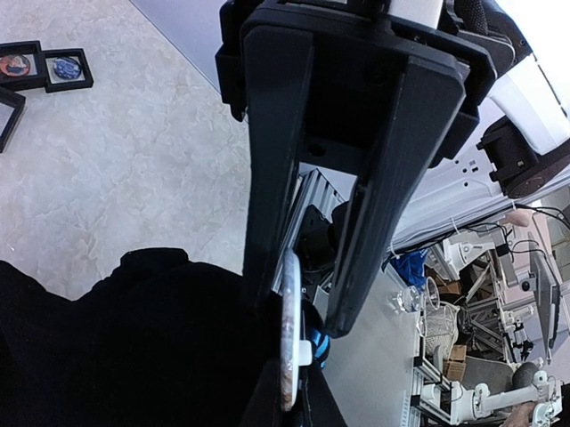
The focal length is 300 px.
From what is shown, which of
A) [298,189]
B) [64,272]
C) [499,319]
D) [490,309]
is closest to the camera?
[64,272]

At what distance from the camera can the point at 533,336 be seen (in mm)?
2448

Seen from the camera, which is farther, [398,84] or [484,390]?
[484,390]

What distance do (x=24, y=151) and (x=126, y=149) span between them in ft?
0.439

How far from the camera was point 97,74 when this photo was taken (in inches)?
14.08

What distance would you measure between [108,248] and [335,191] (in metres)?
0.528

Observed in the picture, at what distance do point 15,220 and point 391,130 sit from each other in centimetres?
33.4

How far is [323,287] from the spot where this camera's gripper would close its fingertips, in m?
0.460

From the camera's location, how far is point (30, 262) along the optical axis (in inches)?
9.05

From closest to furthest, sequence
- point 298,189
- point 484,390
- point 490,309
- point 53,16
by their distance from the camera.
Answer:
point 53,16, point 298,189, point 484,390, point 490,309

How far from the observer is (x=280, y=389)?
0.246 ft

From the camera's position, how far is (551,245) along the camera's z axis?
125.14 inches

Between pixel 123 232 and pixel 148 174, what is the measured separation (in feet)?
0.292

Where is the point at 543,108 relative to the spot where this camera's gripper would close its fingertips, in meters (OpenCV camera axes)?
(0.239, -0.146, 0.115)

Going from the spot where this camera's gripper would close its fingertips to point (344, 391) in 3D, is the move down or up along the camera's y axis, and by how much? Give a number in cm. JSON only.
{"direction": "down", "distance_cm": 26.5}

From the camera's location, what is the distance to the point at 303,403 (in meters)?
0.071

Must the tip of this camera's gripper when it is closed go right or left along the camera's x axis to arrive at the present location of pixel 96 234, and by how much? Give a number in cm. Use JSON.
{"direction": "left", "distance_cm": 20.3}

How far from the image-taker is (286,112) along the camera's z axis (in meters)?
0.074

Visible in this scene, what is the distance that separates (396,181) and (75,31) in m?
0.510

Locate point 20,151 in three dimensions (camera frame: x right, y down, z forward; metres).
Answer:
(-0.286, -0.064, 0.251)

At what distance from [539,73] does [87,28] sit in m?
0.574

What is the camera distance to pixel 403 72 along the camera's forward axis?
7.1cm

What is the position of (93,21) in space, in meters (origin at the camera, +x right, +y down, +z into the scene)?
(-0.308, -0.304, 0.373)

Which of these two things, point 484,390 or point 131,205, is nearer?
point 131,205

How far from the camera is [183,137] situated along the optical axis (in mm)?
442

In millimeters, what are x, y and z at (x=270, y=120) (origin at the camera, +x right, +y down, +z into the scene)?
(-3, -22, 75)

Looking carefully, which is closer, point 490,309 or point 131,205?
point 131,205
